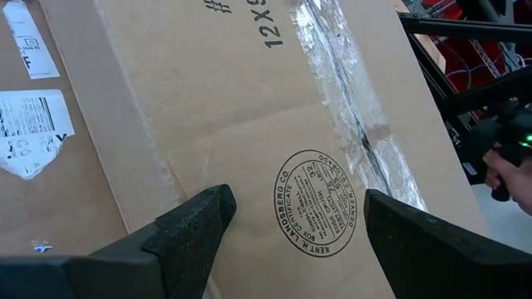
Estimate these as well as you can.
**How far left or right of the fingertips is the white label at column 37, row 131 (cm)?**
Roughly 14.8 cm left.

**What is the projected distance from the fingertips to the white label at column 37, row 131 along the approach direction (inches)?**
The white label at column 37, row 131: 2.2 in.

